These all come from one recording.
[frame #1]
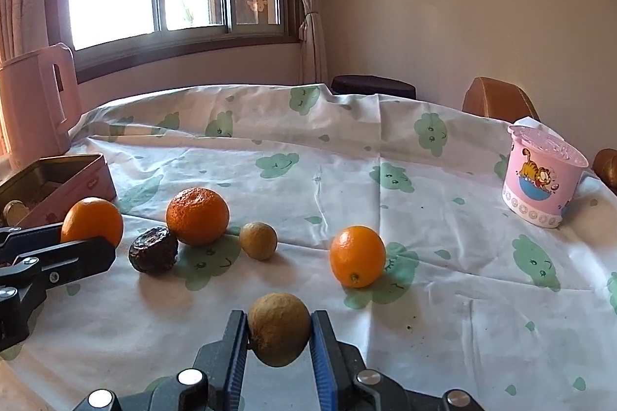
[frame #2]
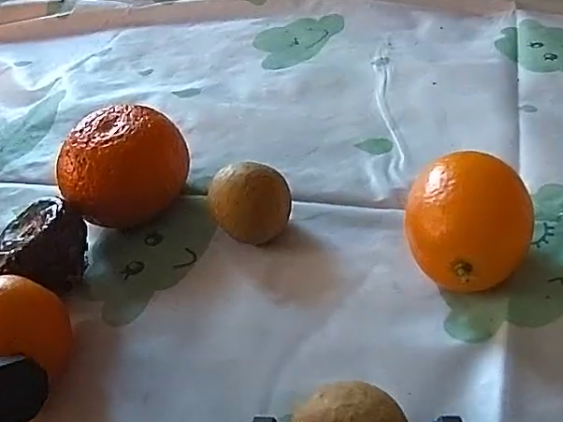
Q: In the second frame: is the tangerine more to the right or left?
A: right
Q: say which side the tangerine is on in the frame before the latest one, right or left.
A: left
